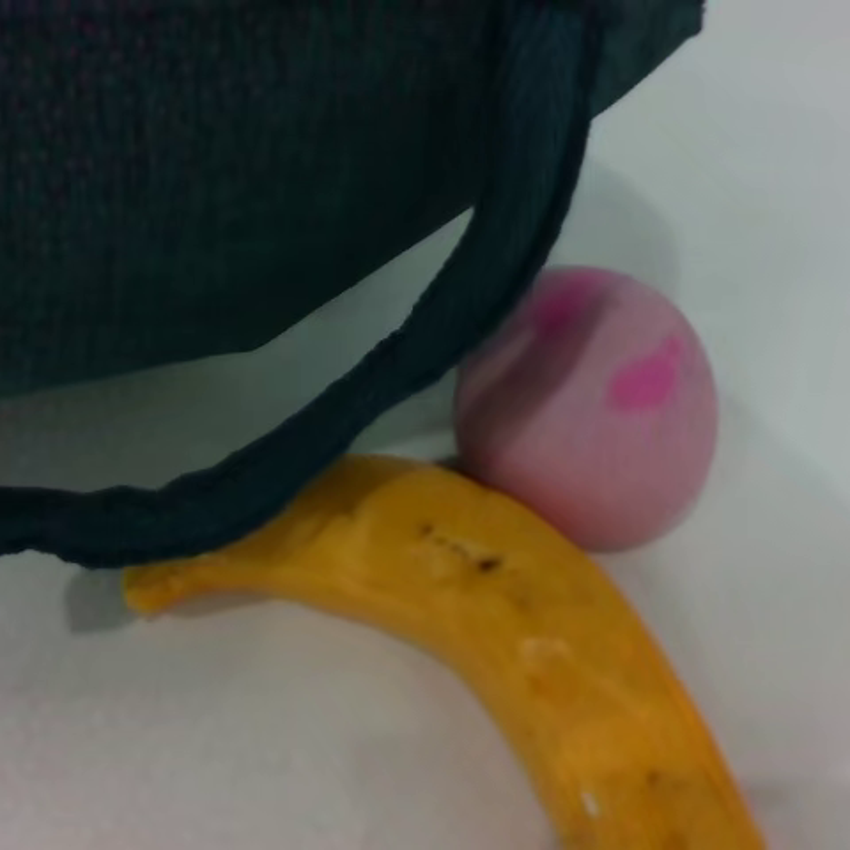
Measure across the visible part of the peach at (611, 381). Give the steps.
Actual size ≈ 5.6 cm
Endpoints: (531, 506), (665, 298)
Apparent size = √((665 − 531)² + (506 − 298)²) = 247 px
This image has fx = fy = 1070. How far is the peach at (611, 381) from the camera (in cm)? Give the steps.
Depth = focal length × actual size / apparent size = 1070 × 5.6 / 247 = 24.3 cm
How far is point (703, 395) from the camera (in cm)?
23.5
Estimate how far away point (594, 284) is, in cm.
24.3
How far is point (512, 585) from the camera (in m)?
0.212
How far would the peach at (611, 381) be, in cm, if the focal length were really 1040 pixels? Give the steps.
Depth = focal length × actual size / apparent size = 1040 × 5.6 / 247 = 23.6 cm
